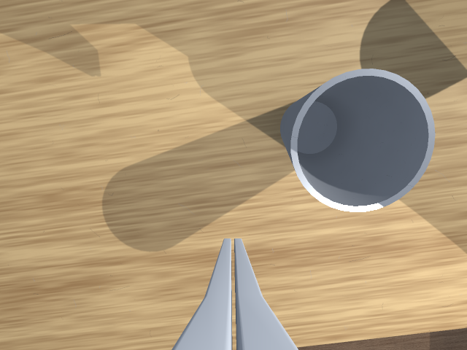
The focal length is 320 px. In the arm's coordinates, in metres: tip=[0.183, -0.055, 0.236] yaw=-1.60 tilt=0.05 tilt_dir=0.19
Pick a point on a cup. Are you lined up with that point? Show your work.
Cup: pixel (360, 139)
Going straight down, the gripper lands at: (233, 167)
Offset right in the picture ≈ 0.084 m
Offset up in the picture ≈ 0.025 m
Picture right, in the arm's axes = (cos(yaw), sin(yaw)) = (cos(-1.60), sin(-1.60)) = (-0.029, -1.000)
Picture up, in the arm's axes = (-sin(yaw), cos(yaw)) = (1.000, -0.029)
Move = offset right × picture right + offset up × picture up = 0.084 × (-0.029, -1.000) + 0.025 × (1.000, -0.029) = (0.023, -0.085) m
Target = tip + move = (0.183, -0.055) + (0.023, -0.085) = (0.206, -0.140) m
Length of the move = √(0.023² + (-0.085)²) = 0.088 m
Lined up (within 0.02 m)? 0.088 ≥ 0.02, so no
